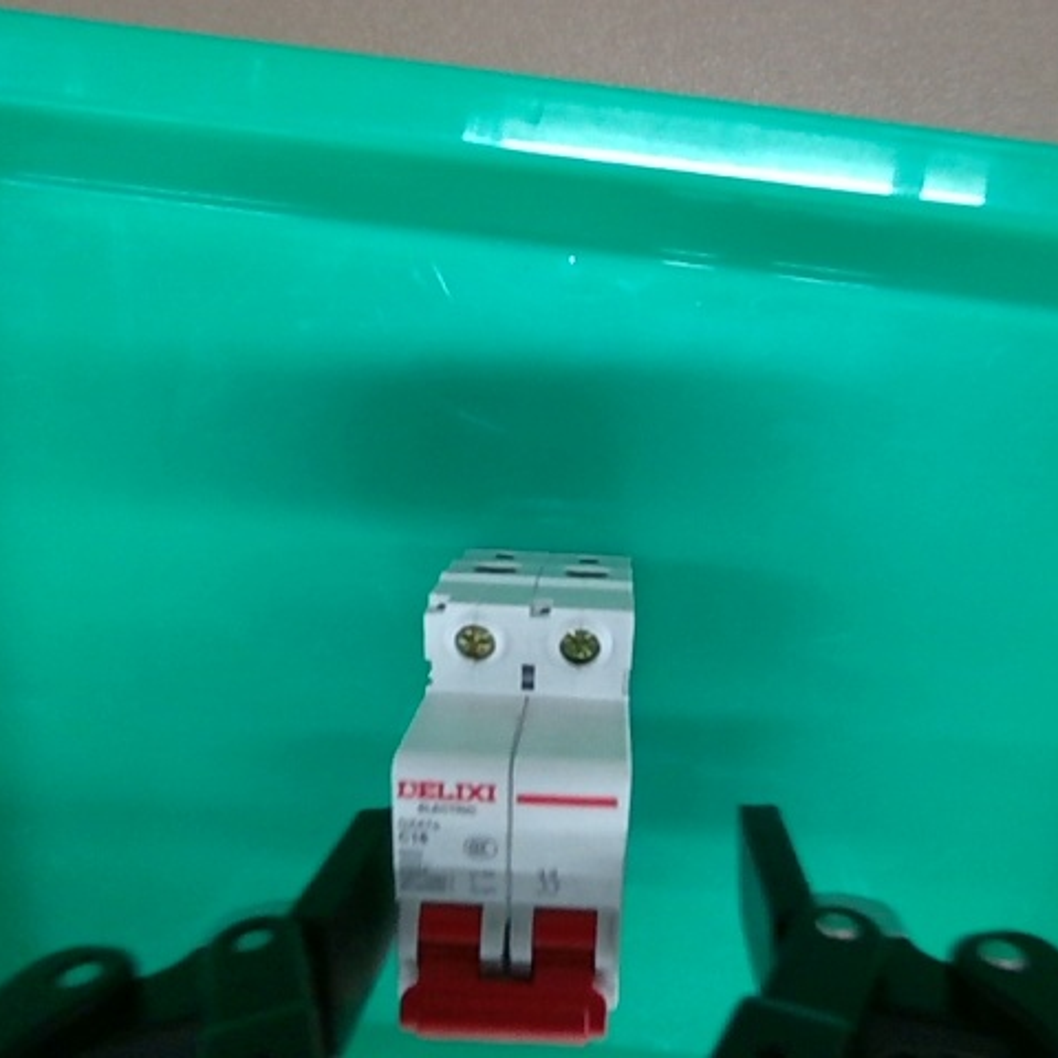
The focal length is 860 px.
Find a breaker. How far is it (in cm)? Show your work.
Position in the image: (514, 750)
Edge pixels: (392, 792), (628, 798)
Size in pixels = √((628 − 392)² + (798 − 792)²) = 236 px
True size ≈ 3.6 cm
Depth = focal length × true size / size in pixels = 860 × 3.6 / 236 = 13.1 cm
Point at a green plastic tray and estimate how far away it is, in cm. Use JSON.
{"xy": [940, 419], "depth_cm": 17.6}
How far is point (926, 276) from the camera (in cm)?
16.4
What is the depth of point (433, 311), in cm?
17.1
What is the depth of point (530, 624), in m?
0.149
